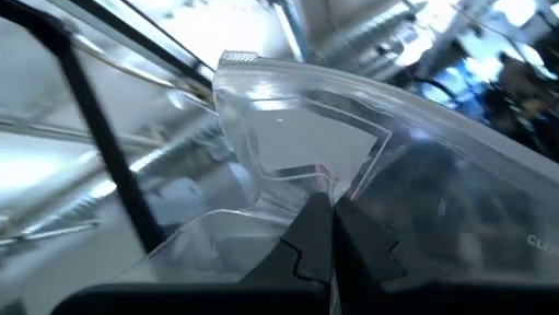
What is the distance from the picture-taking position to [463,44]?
4688 mm

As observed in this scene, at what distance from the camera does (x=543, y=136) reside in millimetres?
4081

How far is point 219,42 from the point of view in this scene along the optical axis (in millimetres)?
3435

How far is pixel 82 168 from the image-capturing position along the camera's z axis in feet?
13.510

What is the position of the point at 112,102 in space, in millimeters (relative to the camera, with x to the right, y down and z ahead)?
(-1653, -548, 3549)

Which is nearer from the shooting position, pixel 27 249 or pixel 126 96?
pixel 126 96

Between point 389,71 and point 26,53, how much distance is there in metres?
4.632

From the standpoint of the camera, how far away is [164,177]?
199.75 inches

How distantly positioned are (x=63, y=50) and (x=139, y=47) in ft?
4.461

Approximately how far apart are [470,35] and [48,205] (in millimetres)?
5736

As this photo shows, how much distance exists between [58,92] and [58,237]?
234.4 cm

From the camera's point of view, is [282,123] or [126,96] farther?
[126,96]

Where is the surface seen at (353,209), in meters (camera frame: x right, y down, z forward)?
(0.019, 0.013, 0.091)

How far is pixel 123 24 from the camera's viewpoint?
172.9 centimetres

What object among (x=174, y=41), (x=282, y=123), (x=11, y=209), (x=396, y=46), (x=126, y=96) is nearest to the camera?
(x=282, y=123)

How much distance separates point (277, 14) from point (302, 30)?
21.65 inches

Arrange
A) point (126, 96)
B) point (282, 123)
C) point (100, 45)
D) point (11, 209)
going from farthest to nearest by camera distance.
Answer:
point (11, 209) → point (126, 96) → point (100, 45) → point (282, 123)

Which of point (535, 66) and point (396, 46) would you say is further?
point (396, 46)

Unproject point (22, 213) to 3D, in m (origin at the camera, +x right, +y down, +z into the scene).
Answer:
(-2.940, 0.643, 4.145)

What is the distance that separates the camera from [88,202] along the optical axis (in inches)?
183.82

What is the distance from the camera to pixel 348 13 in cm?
443.6

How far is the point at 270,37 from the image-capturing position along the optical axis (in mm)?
3871

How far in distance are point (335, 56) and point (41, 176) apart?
381.7 centimetres
